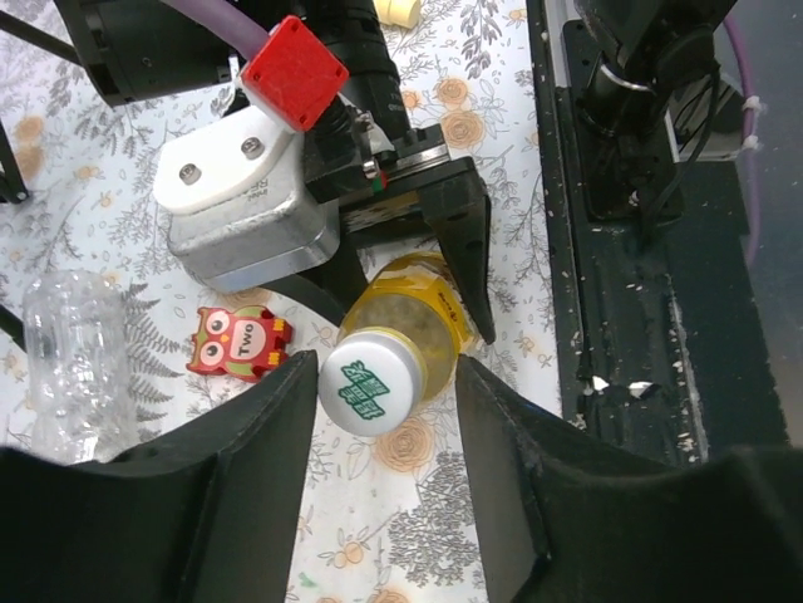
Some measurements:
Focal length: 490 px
Moving the red owl sticker over to the bottle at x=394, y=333 requires a horizontal shift in the frame to the right.
the bottle is the destination; in depth from the camera, the red owl sticker goes closer
